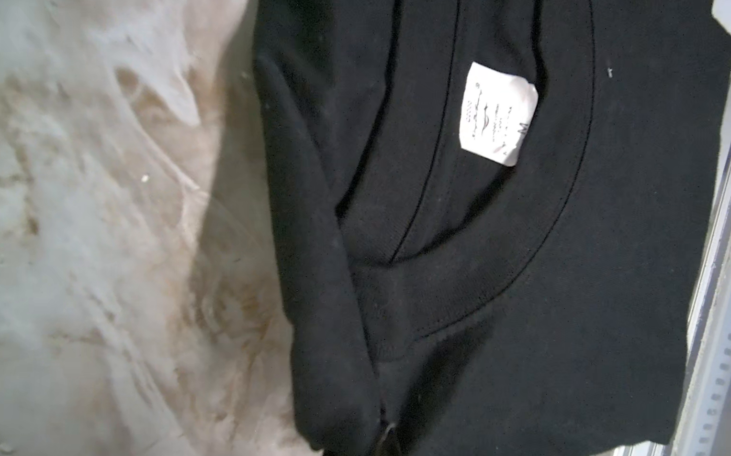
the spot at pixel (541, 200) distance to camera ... 13.7 cm
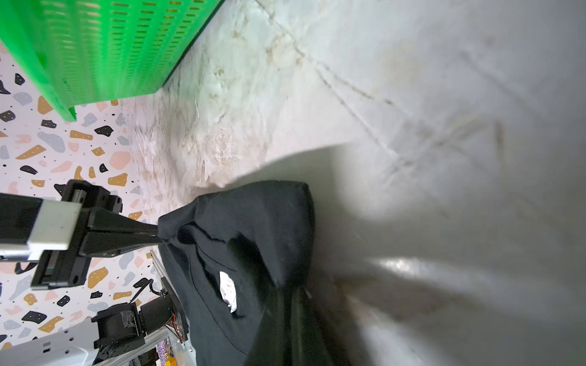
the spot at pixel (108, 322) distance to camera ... 42.5 cm
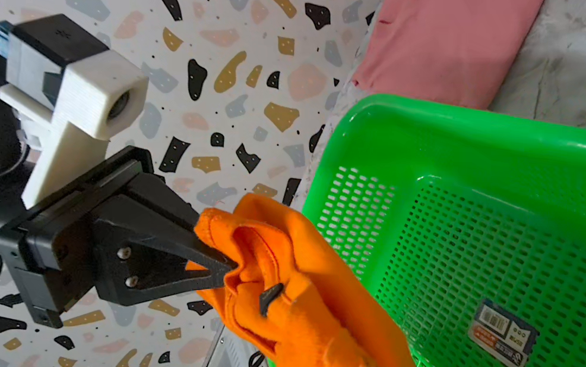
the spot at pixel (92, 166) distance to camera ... 26.7 cm
